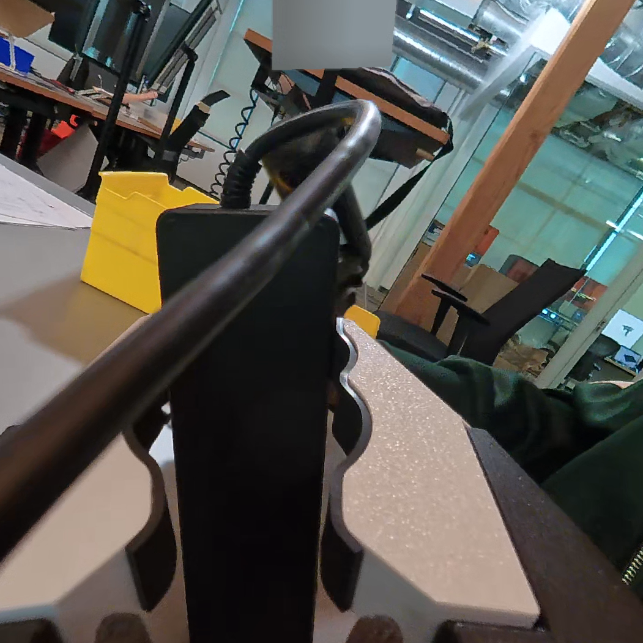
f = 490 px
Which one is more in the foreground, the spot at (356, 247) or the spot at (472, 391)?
the spot at (356, 247)
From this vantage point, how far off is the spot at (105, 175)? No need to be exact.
42 centimetres
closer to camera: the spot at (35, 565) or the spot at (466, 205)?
the spot at (35, 565)
